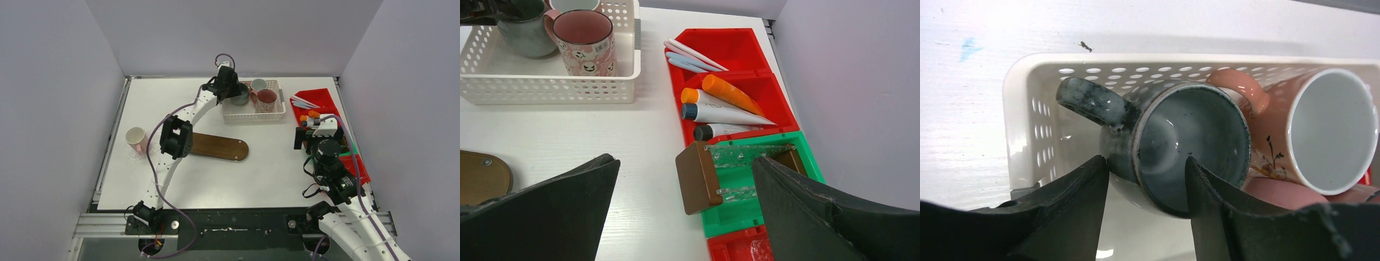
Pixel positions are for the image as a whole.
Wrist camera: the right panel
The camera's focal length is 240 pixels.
Where along the depth axis is the pink-handled mug seen at (1332, 130), counting from the camera?

16.5 cm

Next: the dark green mug seen at (1192, 141) or the white basket seen at (1022, 109), which is closer to the camera?

the white basket

From the camera, how far is the surface at (958, 135)?

17.1 cm

Compute the depth of the surface at (1103, 108) in camera coordinates.

11.5 cm

Depth estimate for the surface at (1073, 58), please.

11.8 cm

Compute the depth of the surface at (1000, 26) in camera coordinates.

17.9 cm

How far back from the lens is the surface at (1242, 170)?

14.6 cm

